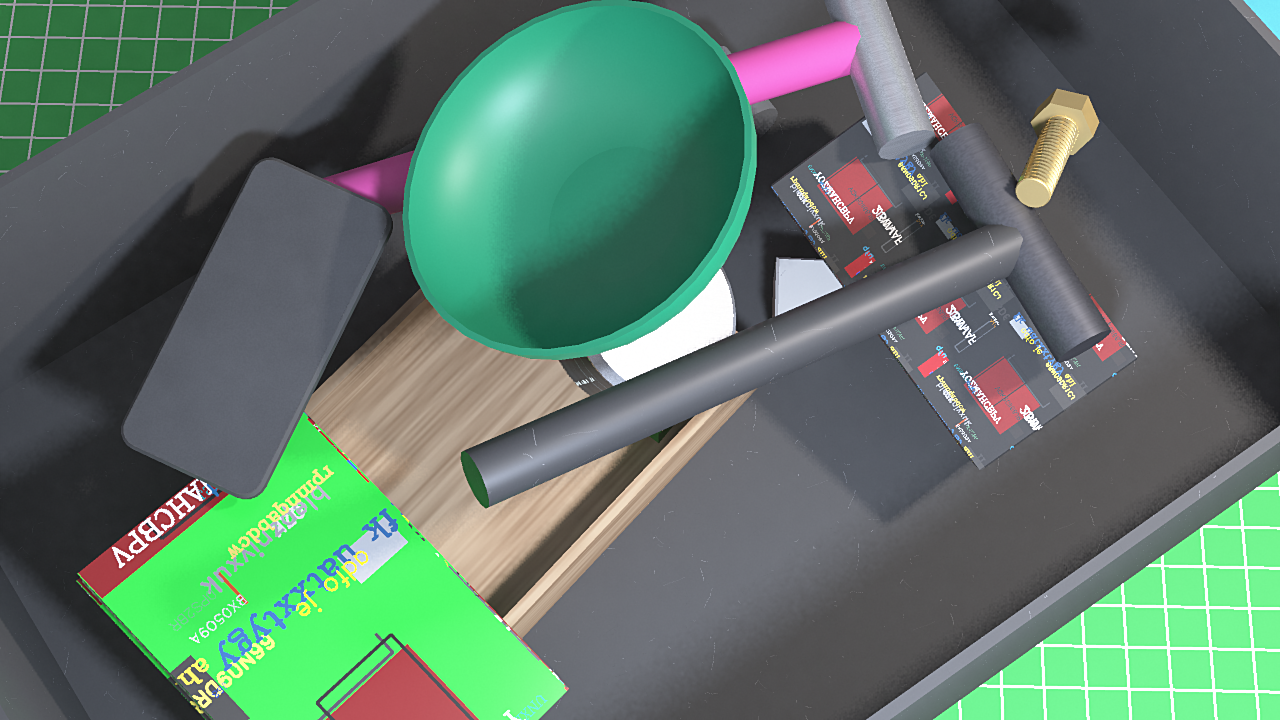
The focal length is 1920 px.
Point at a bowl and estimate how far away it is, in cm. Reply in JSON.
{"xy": [580, 181], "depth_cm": 86.0}
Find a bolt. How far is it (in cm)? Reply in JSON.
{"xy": [1055, 143], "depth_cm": 85.0}
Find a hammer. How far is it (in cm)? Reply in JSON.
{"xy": [818, 329], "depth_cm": 79.8}
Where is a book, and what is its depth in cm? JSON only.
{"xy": [312, 605], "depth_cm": 85.0}
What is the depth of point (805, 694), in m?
0.905
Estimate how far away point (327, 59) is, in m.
0.889
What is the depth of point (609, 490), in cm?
93.7
